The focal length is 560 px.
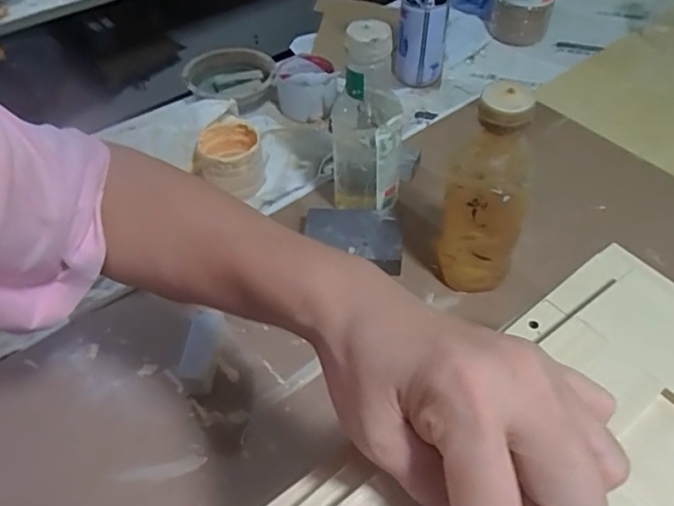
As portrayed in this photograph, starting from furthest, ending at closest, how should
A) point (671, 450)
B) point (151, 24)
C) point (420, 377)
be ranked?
point (151, 24) → point (671, 450) → point (420, 377)

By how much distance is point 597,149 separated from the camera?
69.6 cm

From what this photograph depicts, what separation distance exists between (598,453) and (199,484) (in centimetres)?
33.4

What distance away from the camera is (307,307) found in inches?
9.35

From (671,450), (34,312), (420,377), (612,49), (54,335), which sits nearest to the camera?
(420,377)

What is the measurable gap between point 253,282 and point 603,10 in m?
0.943

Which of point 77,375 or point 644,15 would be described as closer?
point 77,375

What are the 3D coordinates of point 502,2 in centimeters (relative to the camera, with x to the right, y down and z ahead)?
(25.2, -38.4, 85.6)

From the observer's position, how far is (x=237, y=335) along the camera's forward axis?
1.711 feet

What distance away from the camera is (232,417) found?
1.543 feet

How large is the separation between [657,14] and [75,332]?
0.976m

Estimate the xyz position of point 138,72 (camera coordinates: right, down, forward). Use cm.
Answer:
(-56.1, -51.1, 158.4)

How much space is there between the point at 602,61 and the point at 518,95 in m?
0.543

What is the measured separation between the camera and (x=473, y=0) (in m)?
0.933

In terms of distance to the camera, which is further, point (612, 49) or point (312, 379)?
point (612, 49)

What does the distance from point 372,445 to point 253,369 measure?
1.035ft

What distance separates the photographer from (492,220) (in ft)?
1.510

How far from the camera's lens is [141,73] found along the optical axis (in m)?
1.586

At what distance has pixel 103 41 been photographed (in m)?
1.128

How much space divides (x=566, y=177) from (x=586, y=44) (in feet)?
1.109

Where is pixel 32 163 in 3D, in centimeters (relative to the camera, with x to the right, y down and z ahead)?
(-15.5, -4.6, 28.4)

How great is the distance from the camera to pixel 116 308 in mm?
543

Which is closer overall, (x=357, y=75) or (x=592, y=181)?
(x=357, y=75)
